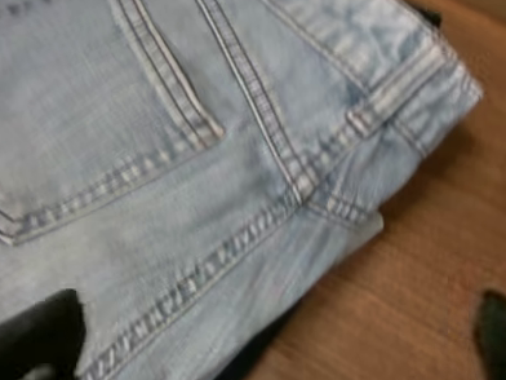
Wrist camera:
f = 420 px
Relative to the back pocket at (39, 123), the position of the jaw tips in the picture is lower.
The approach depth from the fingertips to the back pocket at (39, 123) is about 11.7 centimeters.
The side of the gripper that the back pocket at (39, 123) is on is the left.
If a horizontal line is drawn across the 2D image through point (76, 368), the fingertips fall above it.
